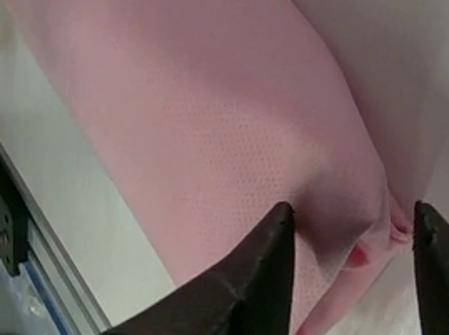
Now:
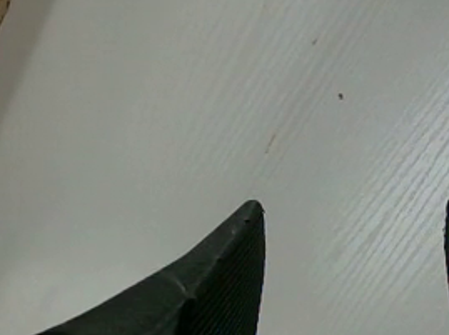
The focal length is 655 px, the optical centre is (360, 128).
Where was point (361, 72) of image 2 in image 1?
out of view
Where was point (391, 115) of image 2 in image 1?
out of view
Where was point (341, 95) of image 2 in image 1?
out of view
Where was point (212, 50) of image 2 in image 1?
out of view
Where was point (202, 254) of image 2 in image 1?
on the gripper
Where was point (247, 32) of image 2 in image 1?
out of view
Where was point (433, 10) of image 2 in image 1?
out of view
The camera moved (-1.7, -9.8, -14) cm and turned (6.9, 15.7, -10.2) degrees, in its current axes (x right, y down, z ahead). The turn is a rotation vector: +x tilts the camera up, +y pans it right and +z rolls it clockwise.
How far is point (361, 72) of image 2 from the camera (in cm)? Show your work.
Match in image 1: out of view, so can't triangulate
Depth: about 29.2 cm
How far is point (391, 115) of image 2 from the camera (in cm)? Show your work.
Match in image 1: out of view, so can't triangulate
Depth: about 28.4 cm
